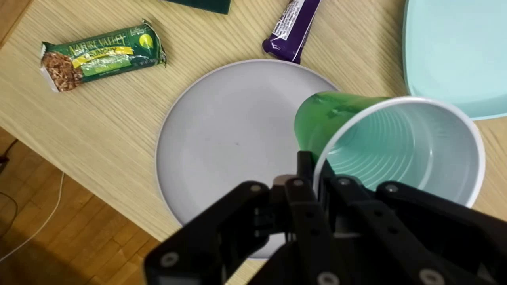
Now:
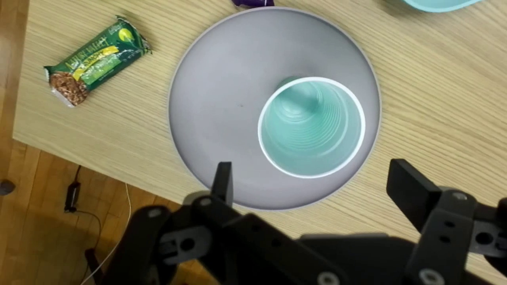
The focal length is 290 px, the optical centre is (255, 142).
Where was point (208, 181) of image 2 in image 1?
[176, 210]
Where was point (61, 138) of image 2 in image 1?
[28, 119]
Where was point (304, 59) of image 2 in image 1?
hidden
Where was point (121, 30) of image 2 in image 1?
[143, 35]
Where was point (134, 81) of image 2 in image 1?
[135, 86]
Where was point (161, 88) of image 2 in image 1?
[162, 102]
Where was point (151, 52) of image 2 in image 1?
[165, 65]
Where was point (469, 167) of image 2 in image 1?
hidden
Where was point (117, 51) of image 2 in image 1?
[131, 54]
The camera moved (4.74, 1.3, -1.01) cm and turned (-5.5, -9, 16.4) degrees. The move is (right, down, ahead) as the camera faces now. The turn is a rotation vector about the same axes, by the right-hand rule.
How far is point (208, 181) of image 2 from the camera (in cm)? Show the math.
Match in image 1: (176, 210)
Lens distortion: small
Without the rotation = (176, 210) rotated by (5.5, 9, -16.4) degrees = (241, 192)
Disparity in x = 241 - 208 = 33 px
Pixels from centre = 241 - 255 = -14 px
Depth = (focal length * move right - pixels from centre * move ahead) / disparity = (290 * 4.74 - (-14) * (-1.01)) / 33 = (1374.6 - 14.14) / 33 = 1360.46 / 33 = 41.2 cm
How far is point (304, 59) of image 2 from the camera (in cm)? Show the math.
Match in image 1: hidden, so can't triangulate
Estimated depth: about 34.0 cm
